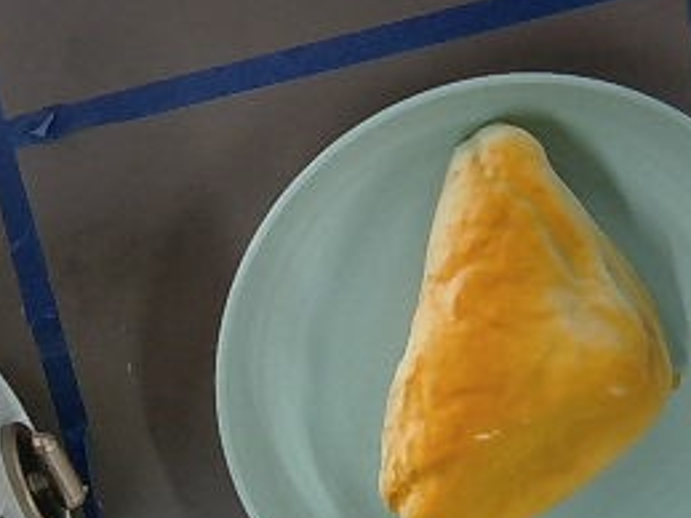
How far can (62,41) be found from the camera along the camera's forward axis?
0.40 meters

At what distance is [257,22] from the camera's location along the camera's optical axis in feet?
1.34

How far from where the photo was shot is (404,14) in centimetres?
41.1

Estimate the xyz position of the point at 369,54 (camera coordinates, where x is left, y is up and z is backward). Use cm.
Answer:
(-0.8, 6.7, -41.2)

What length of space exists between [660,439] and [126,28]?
0.23 meters

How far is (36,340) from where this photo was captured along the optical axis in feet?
1.37

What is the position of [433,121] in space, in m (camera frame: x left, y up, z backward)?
(-0.028, 0.044, -0.401)

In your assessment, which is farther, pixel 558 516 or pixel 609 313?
pixel 558 516

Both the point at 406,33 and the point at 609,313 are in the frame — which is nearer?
the point at 609,313

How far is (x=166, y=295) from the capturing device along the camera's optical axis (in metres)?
0.42

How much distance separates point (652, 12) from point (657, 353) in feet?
0.37

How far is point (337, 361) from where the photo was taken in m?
0.42

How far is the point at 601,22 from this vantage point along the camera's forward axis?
41.6 centimetres

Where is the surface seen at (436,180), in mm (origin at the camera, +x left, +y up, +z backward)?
(-30, 26, -410)

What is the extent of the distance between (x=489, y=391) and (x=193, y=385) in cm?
10.6

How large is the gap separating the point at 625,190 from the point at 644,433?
0.09 meters

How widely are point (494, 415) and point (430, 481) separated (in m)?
0.03

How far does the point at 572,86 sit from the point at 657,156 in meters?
0.04

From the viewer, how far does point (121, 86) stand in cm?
40.7

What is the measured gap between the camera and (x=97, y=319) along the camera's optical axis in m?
0.42
